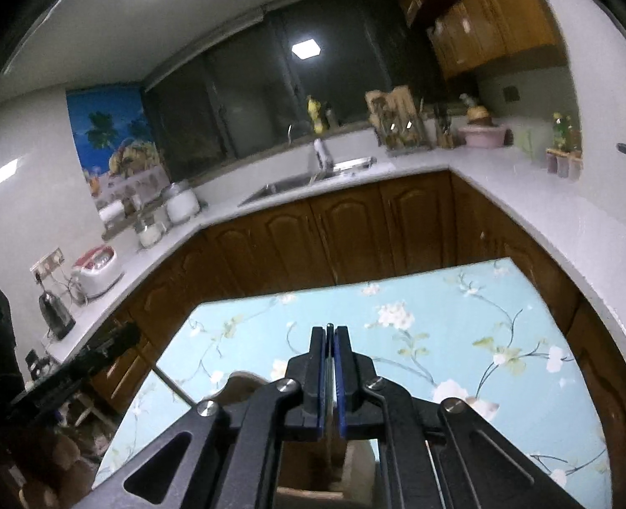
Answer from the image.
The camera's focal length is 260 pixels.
Relative to the camera, the point at (155, 121) sits at a depth of 181.6 cm.
Of the point at (407, 457) and the point at (506, 194), the shallower in depth is the point at (407, 457).
Looking through the camera, the point at (212, 333) is about 51.6 cm away.
